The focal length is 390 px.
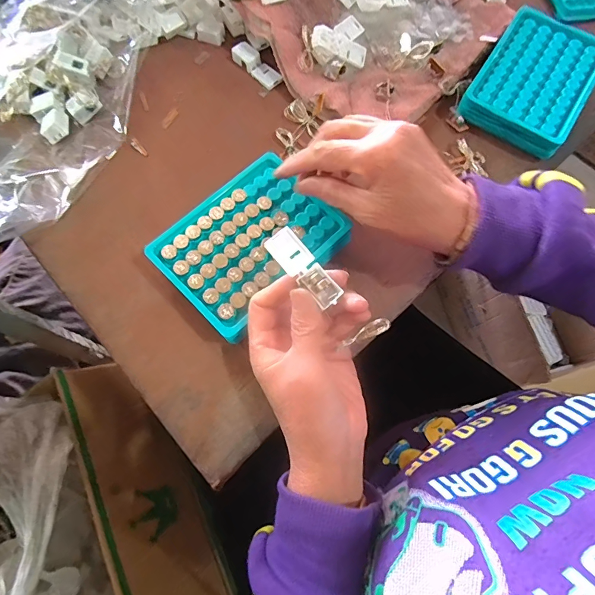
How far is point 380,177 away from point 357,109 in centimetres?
15.7

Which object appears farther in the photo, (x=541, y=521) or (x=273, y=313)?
(x=273, y=313)

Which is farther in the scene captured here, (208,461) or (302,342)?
(208,461)

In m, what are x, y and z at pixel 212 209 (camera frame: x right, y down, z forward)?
(-0.065, -0.068, 0.301)

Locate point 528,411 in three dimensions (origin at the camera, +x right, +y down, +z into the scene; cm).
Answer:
(15.4, 7.6, 26.1)

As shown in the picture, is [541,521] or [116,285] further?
[116,285]

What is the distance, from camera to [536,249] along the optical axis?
249 millimetres

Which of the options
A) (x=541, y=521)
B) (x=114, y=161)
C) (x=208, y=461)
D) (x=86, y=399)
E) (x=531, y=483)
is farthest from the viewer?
(x=86, y=399)

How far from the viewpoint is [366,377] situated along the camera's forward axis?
47.9 centimetres

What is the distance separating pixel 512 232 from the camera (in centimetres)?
24.5

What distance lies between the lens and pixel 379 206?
251 mm

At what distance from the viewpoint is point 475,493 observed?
227 mm

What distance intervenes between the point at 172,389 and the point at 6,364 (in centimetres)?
57.4

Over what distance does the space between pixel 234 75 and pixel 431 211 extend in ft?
0.855

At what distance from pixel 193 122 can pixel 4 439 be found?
1.235ft

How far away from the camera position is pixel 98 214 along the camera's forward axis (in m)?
0.329

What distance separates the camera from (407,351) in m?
0.494

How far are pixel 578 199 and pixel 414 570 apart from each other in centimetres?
23.8

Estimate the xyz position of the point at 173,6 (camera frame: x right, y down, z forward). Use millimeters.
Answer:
(-122, -284, 382)

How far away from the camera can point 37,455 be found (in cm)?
39.6

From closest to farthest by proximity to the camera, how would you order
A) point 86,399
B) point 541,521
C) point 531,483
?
point 541,521, point 531,483, point 86,399

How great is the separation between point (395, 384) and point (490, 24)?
40.7cm

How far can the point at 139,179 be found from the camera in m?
0.344
